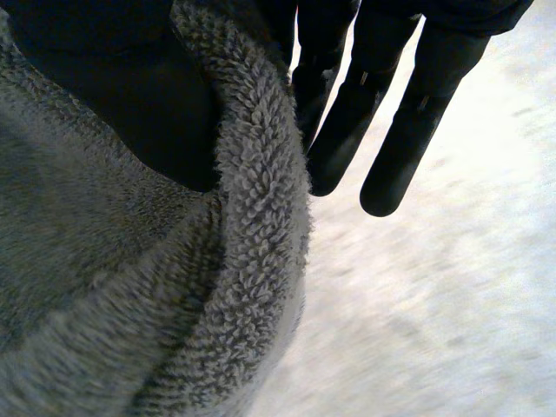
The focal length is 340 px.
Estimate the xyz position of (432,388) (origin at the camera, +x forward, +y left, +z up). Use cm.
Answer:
(46.5, -21.6, -25.1)

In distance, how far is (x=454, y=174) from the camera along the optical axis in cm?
62.0

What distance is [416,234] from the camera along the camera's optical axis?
1.857ft

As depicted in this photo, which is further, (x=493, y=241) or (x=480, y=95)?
(x=480, y=95)

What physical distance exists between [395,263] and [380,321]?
0.314 feet

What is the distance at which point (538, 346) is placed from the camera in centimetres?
49.1

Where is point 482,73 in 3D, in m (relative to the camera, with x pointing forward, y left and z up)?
(0.735, -0.450, 0.287)

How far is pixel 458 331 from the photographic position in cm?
49.9

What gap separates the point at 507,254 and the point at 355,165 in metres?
0.287

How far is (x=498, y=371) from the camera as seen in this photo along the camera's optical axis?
18.73 inches

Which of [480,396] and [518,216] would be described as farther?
[518,216]

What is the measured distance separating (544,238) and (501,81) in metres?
0.360

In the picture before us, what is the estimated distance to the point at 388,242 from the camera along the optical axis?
55.9 cm

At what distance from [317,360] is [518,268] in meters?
0.356

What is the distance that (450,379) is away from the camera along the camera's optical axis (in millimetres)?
471

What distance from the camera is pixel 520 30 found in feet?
2.615

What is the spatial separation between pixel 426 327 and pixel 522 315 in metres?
0.150

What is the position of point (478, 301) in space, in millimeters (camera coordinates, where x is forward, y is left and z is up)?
(518, -310, -146)

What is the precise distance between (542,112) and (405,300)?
0.508m

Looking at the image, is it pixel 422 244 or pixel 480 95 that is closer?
pixel 422 244

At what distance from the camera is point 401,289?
0.525m
